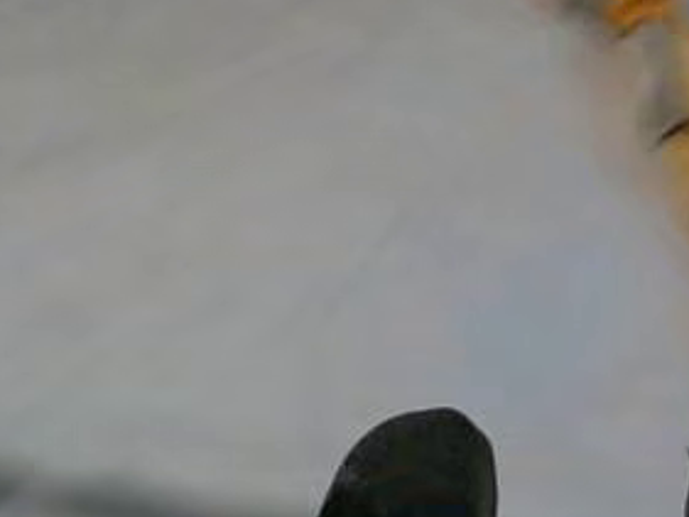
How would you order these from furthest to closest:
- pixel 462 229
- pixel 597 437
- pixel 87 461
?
1. pixel 462 229
2. pixel 87 461
3. pixel 597 437

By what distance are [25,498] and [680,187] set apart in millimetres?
335

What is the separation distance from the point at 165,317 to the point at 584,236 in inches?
8.22

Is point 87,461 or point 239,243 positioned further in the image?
point 239,243

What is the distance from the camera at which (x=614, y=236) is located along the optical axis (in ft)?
1.554

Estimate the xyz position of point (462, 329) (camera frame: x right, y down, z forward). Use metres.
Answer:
(0.053, 0.032, 0.441)

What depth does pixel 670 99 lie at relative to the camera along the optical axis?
51.4cm

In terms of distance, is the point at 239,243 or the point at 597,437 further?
the point at 239,243

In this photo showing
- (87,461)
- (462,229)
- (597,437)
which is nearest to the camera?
(597,437)

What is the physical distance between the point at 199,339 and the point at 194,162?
0.192 meters

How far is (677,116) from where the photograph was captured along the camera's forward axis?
50.0cm

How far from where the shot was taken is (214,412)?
0.434 m

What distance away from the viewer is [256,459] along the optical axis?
0.402 m

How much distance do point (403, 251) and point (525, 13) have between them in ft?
1.003

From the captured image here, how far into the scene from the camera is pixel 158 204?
23.98 inches

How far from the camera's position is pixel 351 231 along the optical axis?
535mm

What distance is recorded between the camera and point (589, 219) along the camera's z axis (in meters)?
0.492

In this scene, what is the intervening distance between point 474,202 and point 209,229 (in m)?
0.147

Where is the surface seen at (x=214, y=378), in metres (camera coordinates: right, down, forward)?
(-0.056, 0.055, 0.455)

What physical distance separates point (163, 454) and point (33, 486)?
6.2cm

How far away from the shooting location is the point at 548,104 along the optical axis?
0.611 m

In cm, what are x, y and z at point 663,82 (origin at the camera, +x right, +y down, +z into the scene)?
(17.3, -9.6, 53.3)
